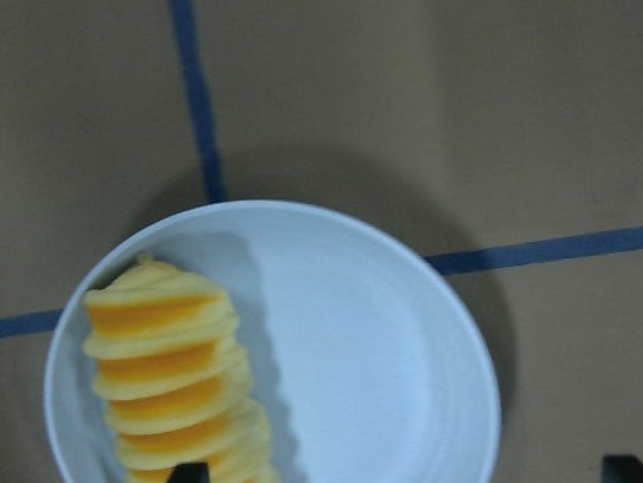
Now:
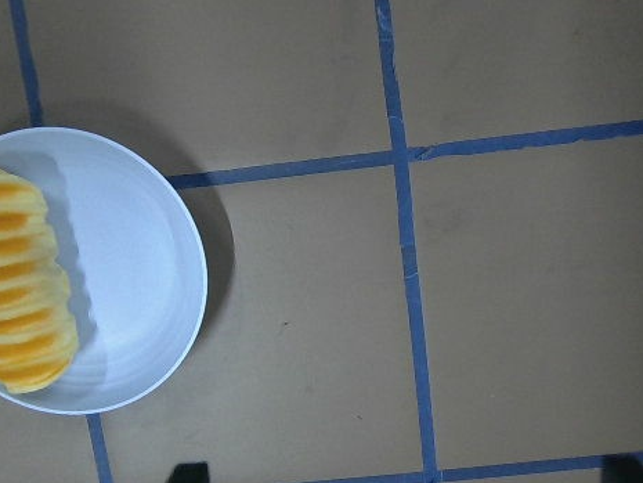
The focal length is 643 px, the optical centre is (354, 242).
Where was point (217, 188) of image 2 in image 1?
[498, 274]
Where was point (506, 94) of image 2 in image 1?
out of view
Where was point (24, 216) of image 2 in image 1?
[211, 344]
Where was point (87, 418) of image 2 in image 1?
out of view
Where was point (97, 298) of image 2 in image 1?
[309, 440]
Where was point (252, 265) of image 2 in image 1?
[550, 387]
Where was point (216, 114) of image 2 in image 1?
[502, 157]
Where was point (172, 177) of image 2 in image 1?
[426, 259]
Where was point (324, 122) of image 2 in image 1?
out of view
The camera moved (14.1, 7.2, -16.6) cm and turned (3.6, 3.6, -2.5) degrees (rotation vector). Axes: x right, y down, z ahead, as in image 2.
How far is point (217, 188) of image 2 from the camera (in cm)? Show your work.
Same point in image 1: (498, 274)
Lens distortion: small
Without the rotation = (498, 274) rotated by (-3.6, -3.6, 2.5) degrees = (454, 319)
Parallax in x = 454 - 217 = 237 px
Pixels from centre = 454 - 354 = 100 px
Depth = (focal length * move right - pixels from centre * move ahead) / parallax = (643 * 14.1 - 100 * (-16.6)) / 237 = (9066.3 - (-1660)) / 237 = 10726.3 / 237 = 45.3 cm
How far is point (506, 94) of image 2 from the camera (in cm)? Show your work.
Same point in image 1: out of view, so can't triangulate
Estimated depth ~ 43.2 cm
